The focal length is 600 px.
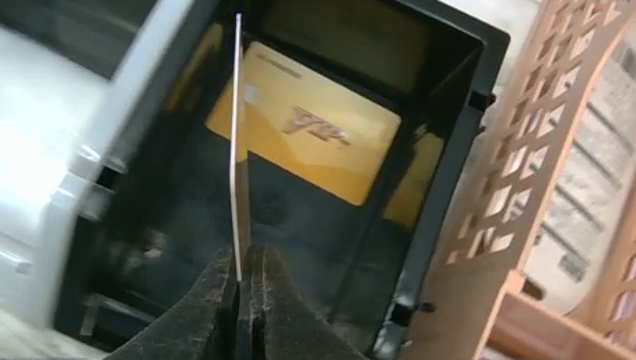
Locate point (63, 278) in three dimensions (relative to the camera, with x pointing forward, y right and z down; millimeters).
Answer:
(212, -93, 36)

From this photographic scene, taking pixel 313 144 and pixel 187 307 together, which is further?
pixel 313 144

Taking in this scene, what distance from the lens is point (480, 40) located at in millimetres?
244

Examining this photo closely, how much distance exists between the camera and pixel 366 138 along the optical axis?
0.996 ft

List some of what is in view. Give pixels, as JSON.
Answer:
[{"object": "gold credit card", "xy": [238, 125]}]

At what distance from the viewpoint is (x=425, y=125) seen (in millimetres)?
283

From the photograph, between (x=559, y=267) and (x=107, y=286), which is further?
(x=559, y=267)

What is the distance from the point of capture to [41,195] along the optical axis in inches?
10.52

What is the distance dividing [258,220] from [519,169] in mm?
119

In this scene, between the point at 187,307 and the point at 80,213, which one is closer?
the point at 187,307

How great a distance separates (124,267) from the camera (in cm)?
25.0

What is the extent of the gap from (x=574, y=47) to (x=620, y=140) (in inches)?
3.02

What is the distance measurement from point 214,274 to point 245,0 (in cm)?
17.3

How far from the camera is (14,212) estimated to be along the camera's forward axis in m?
0.263

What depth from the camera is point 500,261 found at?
8.87 inches

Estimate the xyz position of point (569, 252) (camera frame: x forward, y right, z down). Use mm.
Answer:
(300, 122, 35)

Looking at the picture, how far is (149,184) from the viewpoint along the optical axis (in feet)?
0.798

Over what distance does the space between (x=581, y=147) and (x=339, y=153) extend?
126 millimetres
